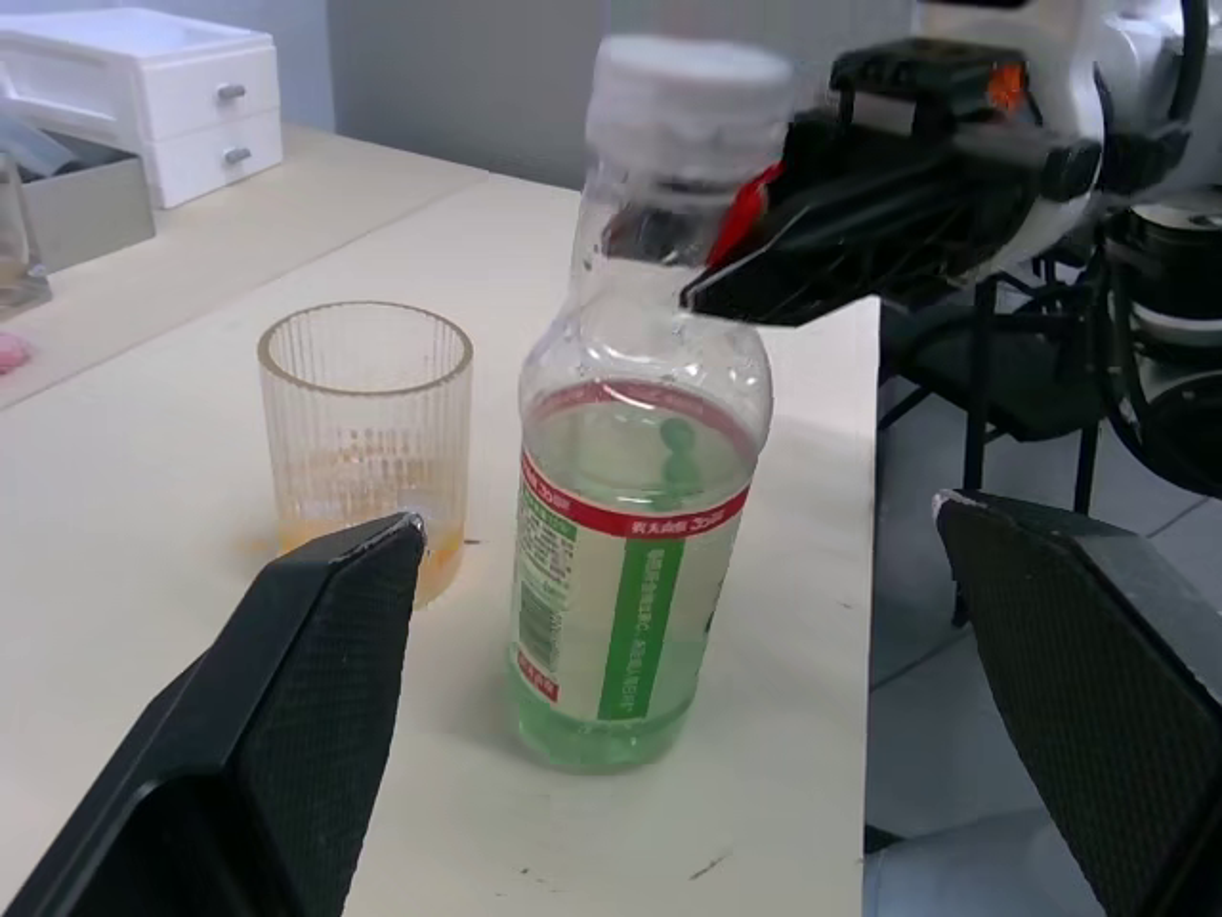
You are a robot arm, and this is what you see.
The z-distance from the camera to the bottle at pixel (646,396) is 6.9 inches.
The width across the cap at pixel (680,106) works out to 1.5 inches.
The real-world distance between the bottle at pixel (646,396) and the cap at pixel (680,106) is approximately 2.5 inches.
